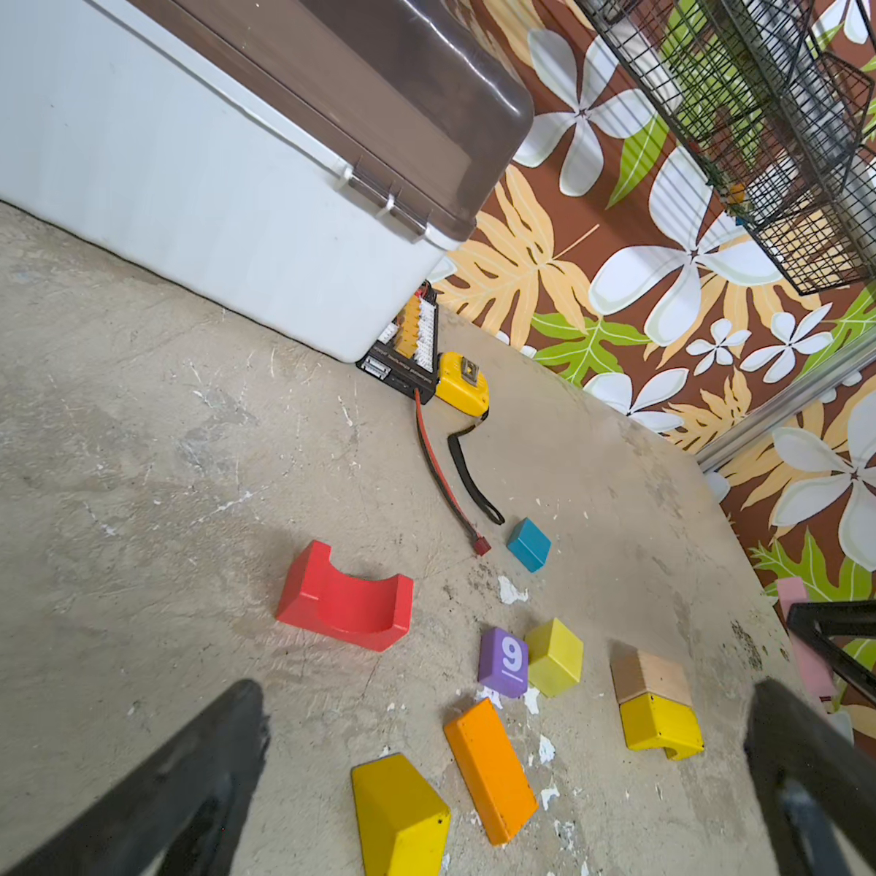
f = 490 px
The span of the orange bar from edge to edge is 1.2 inches.
Taking depth into account, the small yellow wooden block at 404,816 and the orange bar at 477,737 are 2.5 inches apart.
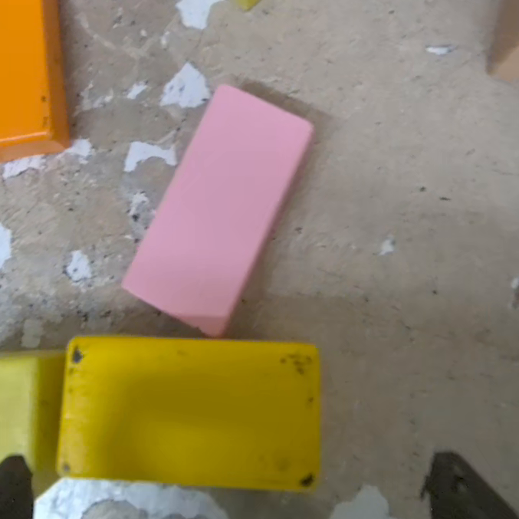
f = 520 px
The span of the pink bar from edge to edge is 1.2 inches.
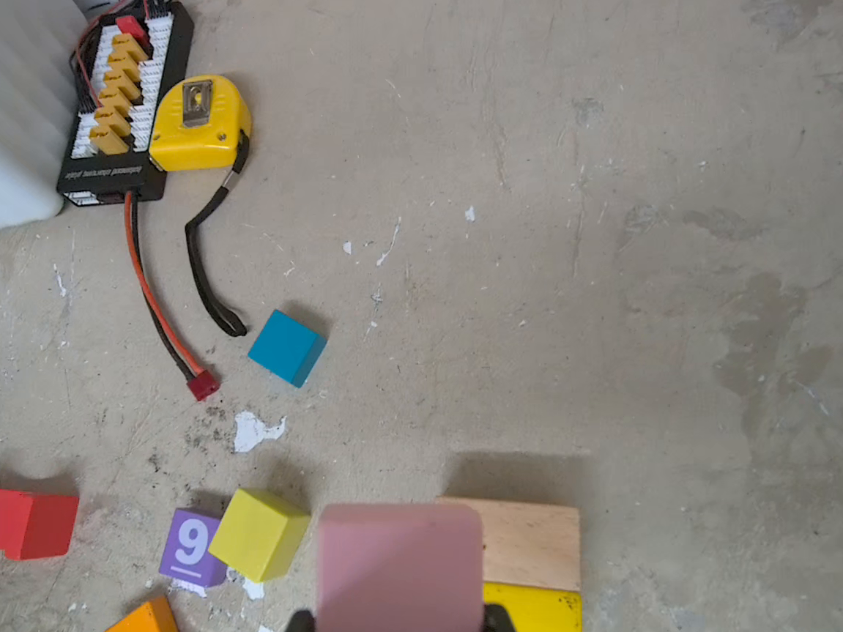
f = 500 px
The span of the teal wooden cube from edge to edge is 1.3 inches.
